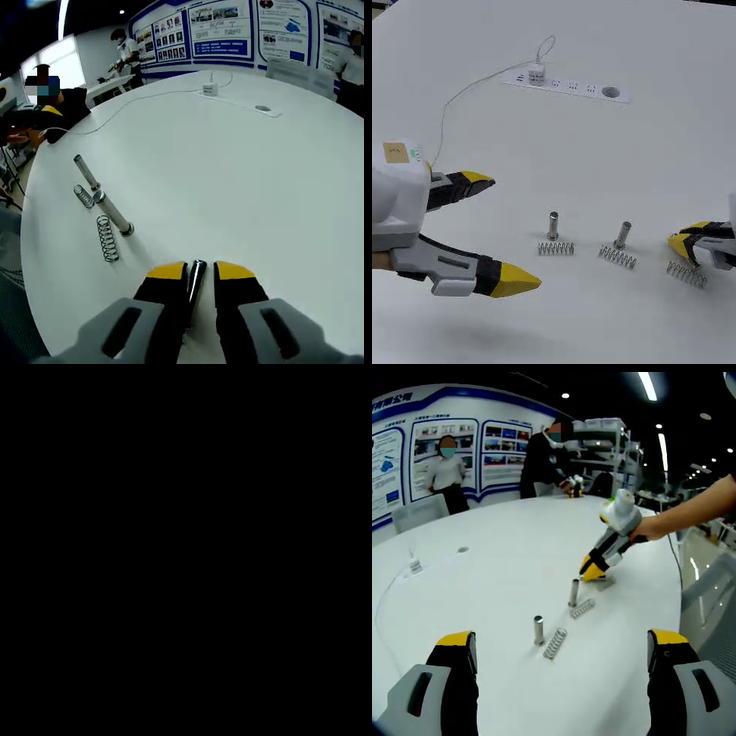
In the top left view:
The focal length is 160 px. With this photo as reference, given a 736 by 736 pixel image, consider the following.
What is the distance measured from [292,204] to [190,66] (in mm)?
3143

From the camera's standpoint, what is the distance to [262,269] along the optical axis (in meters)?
0.107

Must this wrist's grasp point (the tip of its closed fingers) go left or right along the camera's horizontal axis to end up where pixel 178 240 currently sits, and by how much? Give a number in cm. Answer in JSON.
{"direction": "left", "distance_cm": 2.3}

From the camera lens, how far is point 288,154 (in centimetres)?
20.0

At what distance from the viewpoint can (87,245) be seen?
0.489ft

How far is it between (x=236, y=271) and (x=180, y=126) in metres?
0.274

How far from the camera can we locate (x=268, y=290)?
0.304ft

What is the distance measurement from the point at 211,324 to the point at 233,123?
305 mm

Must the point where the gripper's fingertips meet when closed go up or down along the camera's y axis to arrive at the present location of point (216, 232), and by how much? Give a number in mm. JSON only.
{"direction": "up", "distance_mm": 19}

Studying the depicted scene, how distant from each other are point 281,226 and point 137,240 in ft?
0.467

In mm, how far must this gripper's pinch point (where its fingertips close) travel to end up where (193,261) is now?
11

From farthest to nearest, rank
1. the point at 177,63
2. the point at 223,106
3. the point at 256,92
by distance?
the point at 177,63 → the point at 256,92 → the point at 223,106

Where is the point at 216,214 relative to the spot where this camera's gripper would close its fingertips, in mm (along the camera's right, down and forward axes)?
(16, -34, 32)

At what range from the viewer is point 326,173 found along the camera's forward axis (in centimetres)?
16.2

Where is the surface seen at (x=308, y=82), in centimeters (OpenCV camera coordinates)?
(67.2, -57.0, 54.9)

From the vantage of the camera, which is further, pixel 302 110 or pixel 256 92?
pixel 256 92

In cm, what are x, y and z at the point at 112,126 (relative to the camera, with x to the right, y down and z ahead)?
(-18.4, -14.5, 37.4)

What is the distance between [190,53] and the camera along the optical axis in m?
2.199

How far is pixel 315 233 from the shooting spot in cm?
11.3

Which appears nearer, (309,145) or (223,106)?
(309,145)

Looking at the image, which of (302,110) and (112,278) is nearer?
(112,278)

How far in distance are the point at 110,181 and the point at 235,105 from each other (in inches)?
13.07

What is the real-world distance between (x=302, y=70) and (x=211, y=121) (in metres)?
0.803

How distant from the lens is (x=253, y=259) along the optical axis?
11.5 cm

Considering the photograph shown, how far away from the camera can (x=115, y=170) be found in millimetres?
234

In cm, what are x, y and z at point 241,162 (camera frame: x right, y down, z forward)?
(7.9, -2.7, 20.2)

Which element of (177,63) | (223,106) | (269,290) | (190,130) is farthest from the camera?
(177,63)
